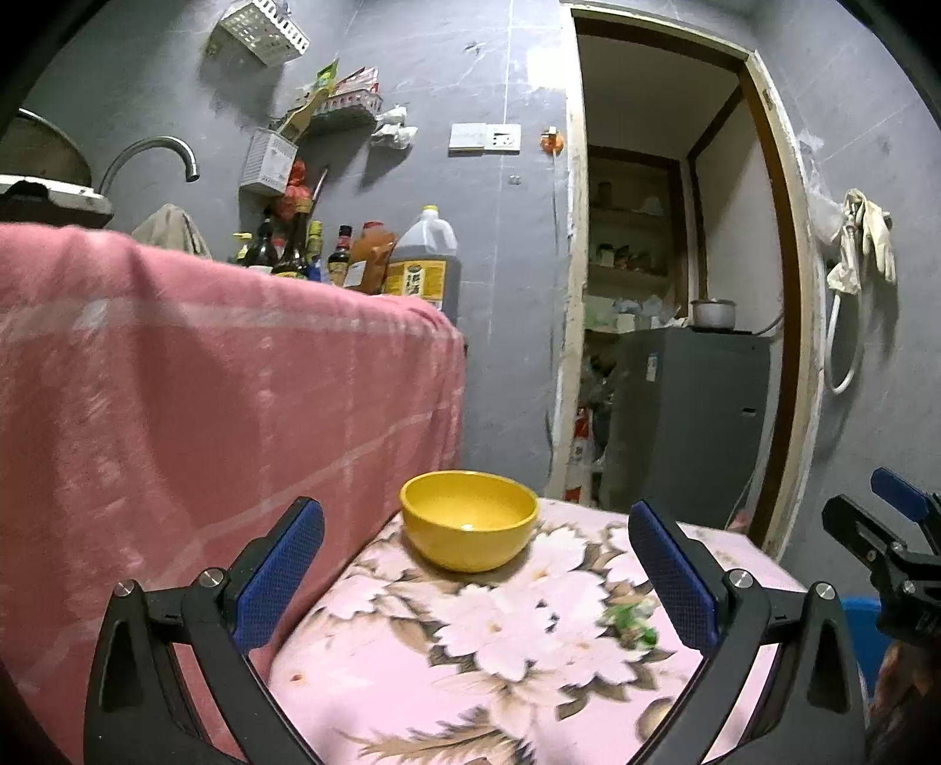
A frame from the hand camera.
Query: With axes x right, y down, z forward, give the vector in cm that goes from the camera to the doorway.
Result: (127.8, -102.4, 135.5)
